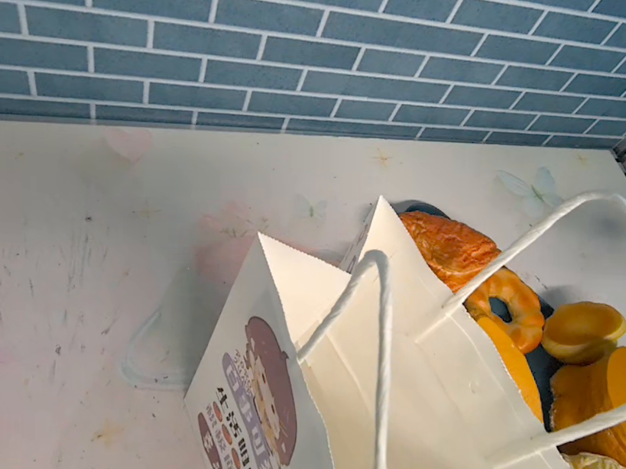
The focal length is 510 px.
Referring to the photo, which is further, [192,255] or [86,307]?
[192,255]

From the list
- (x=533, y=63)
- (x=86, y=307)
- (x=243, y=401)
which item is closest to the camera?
(x=243, y=401)

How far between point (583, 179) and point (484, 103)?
0.255m

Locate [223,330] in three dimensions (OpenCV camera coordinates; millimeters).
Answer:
(-64, 62, 365)

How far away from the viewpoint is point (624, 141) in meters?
0.932

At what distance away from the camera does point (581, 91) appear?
2.607 feet

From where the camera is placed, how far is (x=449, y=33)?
64.3 cm

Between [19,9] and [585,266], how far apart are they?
802mm

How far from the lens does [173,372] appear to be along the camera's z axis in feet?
1.624

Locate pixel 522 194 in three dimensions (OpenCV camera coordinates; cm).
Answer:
(32.1, -5.8, 80.1)

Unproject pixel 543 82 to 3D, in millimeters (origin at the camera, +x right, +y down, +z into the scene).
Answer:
(337, -210, 756)

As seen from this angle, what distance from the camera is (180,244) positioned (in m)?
0.571

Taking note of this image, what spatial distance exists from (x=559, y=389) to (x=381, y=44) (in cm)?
41.9

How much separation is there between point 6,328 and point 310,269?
33.8cm

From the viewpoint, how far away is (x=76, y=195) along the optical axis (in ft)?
1.839

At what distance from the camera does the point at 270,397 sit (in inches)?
10.98

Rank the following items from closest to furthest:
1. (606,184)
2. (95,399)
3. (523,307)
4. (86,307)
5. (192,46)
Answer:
(95,399)
(86,307)
(192,46)
(523,307)
(606,184)

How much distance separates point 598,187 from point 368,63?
488 millimetres

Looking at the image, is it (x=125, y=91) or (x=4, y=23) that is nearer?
(x=4, y=23)

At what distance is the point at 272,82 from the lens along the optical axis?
63.7 centimetres

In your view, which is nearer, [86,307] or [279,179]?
[86,307]

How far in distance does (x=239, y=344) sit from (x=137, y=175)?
1.122ft

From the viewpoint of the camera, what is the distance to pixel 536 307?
0.632 m
